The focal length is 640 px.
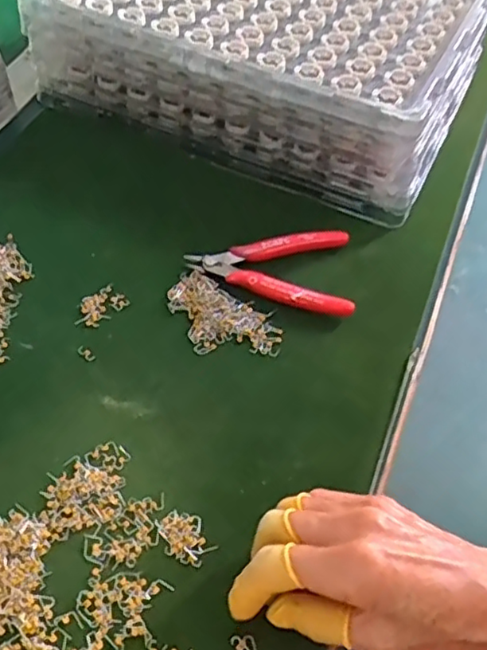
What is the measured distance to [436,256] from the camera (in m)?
0.51

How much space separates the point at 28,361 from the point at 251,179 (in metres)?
0.25

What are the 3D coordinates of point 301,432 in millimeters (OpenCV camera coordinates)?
(36, 69, 405)

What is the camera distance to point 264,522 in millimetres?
316

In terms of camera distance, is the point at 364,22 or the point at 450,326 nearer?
the point at 364,22

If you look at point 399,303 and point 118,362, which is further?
point 399,303

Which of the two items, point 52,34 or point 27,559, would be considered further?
point 52,34

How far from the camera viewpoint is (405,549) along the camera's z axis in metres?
0.29

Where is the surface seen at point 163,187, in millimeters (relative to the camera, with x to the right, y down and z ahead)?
(-66, -111, 529)

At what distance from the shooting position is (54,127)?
0.57 m

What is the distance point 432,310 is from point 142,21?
1.086 feet

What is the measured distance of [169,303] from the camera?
0.46 metres

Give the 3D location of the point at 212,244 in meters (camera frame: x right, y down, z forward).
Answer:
(-0.025, -0.061, 0.495)

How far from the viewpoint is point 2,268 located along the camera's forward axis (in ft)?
1.48

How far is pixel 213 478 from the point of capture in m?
0.38

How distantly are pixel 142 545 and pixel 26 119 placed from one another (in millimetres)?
413

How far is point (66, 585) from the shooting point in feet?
1.07

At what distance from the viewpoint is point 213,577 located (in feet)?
1.11

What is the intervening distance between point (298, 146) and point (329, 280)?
12.2 centimetres

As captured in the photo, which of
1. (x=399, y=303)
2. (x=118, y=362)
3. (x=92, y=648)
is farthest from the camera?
(x=399, y=303)

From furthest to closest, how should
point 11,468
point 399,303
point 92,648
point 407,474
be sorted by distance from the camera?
point 407,474 > point 399,303 > point 11,468 > point 92,648

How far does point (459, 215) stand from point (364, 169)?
0.09 meters

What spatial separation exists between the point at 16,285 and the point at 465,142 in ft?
1.34
